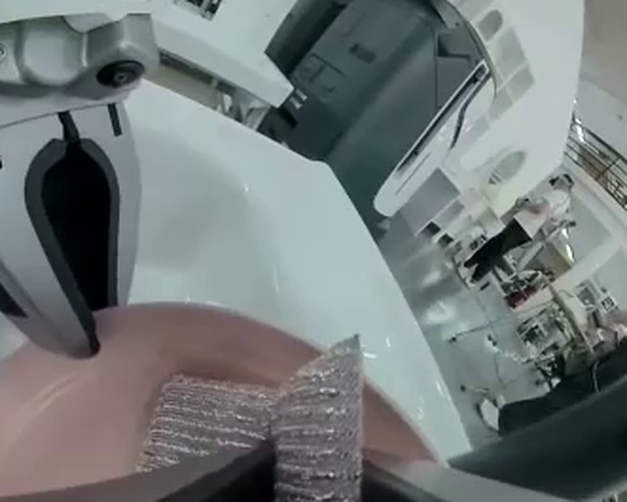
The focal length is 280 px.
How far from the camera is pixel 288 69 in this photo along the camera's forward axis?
1.325 m

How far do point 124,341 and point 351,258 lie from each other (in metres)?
0.180

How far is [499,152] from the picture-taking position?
2732mm

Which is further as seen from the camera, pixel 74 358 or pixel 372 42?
pixel 372 42

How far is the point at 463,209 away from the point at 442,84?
2199 millimetres

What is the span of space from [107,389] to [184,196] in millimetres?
148

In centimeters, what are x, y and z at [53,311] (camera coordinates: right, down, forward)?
(-9.9, 1.9, 8.4)

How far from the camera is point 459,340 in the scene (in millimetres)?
1698

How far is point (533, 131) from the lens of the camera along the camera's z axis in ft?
8.668

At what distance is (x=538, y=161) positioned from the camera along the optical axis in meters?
3.047

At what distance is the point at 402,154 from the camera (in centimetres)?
113.3

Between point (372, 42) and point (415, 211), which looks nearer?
point (372, 42)

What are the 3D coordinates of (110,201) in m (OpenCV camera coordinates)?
(-0.092, -0.026, 0.116)

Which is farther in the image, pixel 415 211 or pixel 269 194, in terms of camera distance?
pixel 415 211

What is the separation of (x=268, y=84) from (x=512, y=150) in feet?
10.640

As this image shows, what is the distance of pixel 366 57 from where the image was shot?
921 millimetres

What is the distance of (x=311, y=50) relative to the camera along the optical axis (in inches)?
44.11

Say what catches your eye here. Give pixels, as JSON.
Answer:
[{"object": "silver mesh scrubber", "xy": [211, 421]}]
